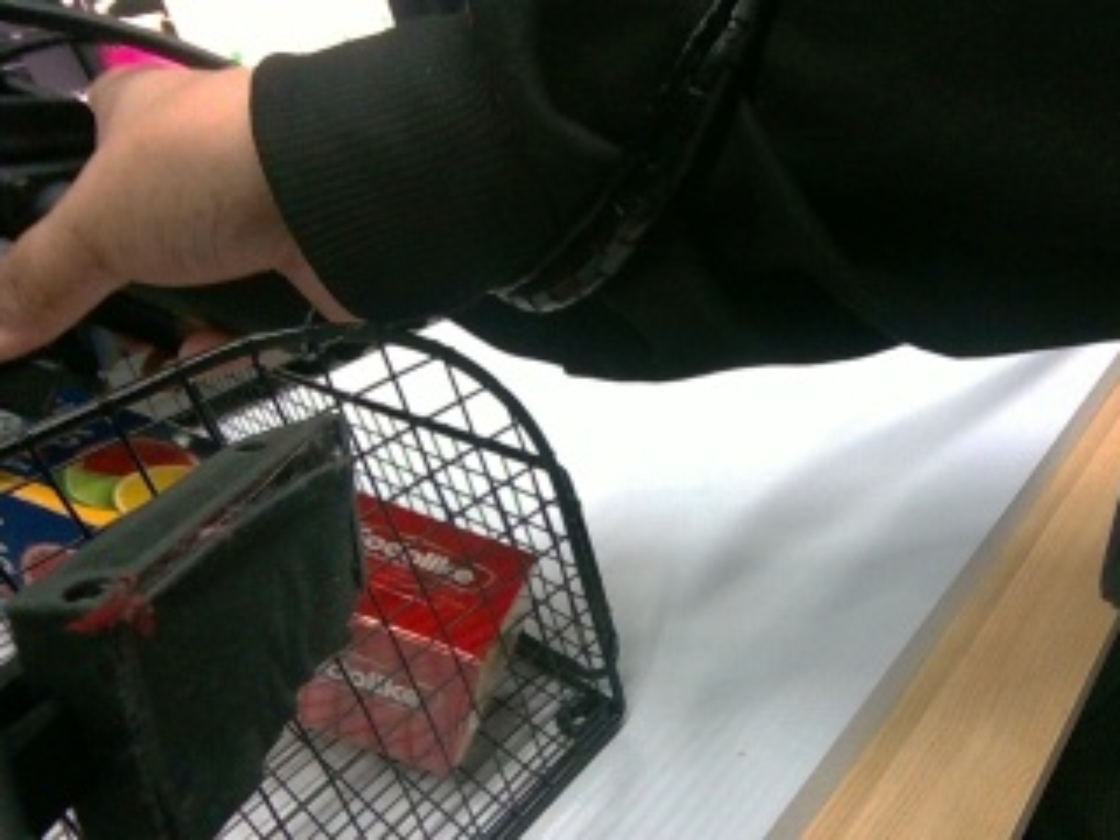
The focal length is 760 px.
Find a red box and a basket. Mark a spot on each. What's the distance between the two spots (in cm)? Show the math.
Red box: at (397, 694), depth: about 23.0 cm
Basket: at (379, 803), depth: about 24.4 cm
Difference across the image: about 4.2 cm
Depth difference = 24.4 - 23.0 = 1.4 cm
Straight-line distance = sqrt(difference across the image^2 + depth difference^2) = sqrt(4.2^2 + 1.4^2) = 4.4 cm
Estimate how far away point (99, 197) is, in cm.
16.4
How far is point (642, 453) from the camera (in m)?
0.404
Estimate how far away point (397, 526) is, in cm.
25.9
